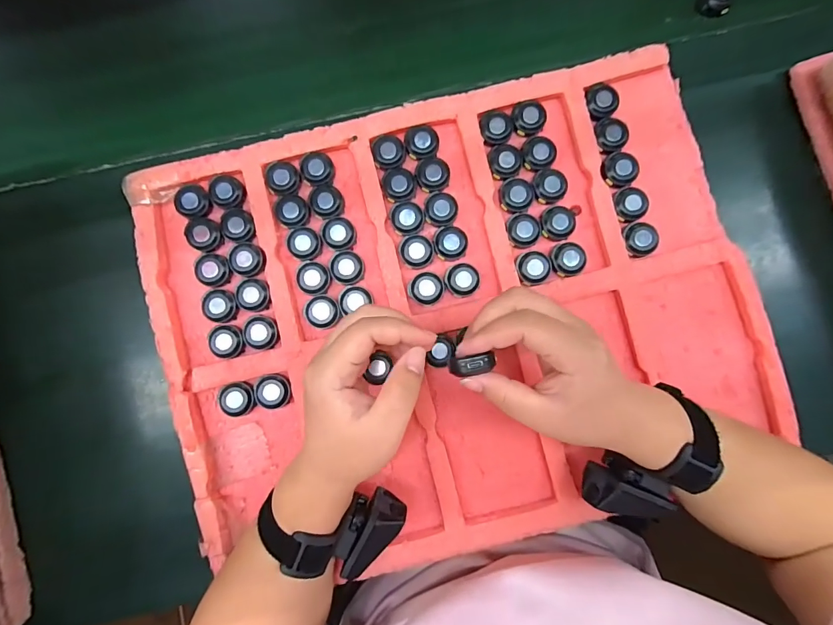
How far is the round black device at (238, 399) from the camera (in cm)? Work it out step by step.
Opposite edges: (217, 399), (254, 399)
Actual size ≈ 3.1 cm
Apparent size = 254 − 217 = 37 px
Focal length ≈ 400 px
Distance = focal length × actual size / apparent size = 400 × 3.1 / 37 = 33.5 cm
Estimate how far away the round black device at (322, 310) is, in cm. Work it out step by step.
Opposite edges: (304, 312), (339, 312)
Actual size ≈ 3.0 cm
Apparent size = 339 − 304 = 35 px
Distance = focal length × actual size / apparent size = 400 × 3.0 / 35 = 34.3 cm
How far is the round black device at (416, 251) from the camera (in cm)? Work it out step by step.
Opposite edges: (399, 251), (433, 251)
Actual size ≈ 3.0 cm
Apparent size = 433 − 399 = 34 px
Distance = focal length × actual size / apparent size = 400 × 3.0 / 34 = 35.3 cm
